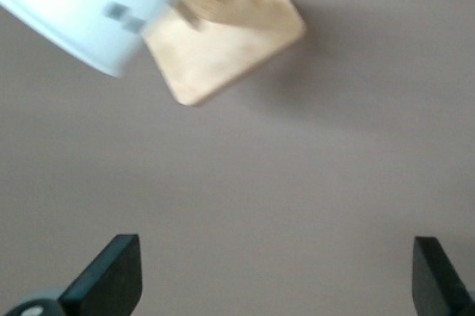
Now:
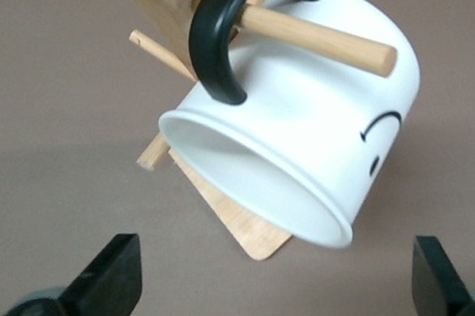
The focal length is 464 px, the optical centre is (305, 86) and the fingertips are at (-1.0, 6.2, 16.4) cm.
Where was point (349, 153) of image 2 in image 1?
[88, 4]
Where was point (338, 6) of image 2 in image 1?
out of view
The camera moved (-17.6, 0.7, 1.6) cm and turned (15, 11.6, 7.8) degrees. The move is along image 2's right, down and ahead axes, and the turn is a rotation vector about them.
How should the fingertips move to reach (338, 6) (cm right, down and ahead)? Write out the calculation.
Same point in image 1: out of view, so can't triangulate
Depth by eye: about 19.9 cm
Right of the camera = (x - centre x) * depth / focal length = (338 - 305) * 19.9 / 464 = 1.4 cm
Down from the camera = (y - centre y) * depth / focal length = (6 - 86) * 19.9 / 464 = -3.4 cm
From the fingertips = (right, down, depth) - fingertips = (1.4, -3.4, 19.9) - (-1.0, 6.2, 16.4) = (2.4, -9.6, 3.5) cm
Would the fingertips close on that exact spot? no
